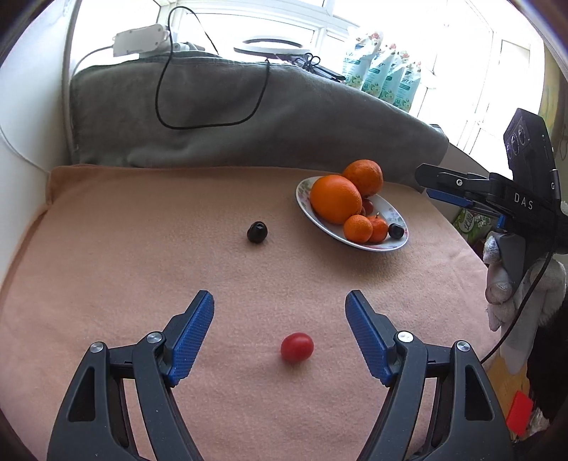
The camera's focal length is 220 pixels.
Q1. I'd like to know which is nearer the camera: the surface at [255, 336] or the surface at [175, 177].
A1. the surface at [255, 336]

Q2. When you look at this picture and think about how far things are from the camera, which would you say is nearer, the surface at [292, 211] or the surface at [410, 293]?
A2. the surface at [410, 293]

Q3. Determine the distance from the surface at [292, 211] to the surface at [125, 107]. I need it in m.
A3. 0.314 meters

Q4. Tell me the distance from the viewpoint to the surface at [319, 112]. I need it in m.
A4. 0.310 meters

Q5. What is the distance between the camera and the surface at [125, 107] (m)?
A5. 0.231 meters

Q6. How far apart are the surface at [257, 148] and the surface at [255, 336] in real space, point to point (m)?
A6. 0.275 meters

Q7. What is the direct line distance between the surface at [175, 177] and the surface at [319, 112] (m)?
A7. 0.256 meters

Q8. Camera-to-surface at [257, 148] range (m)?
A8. 0.327 meters

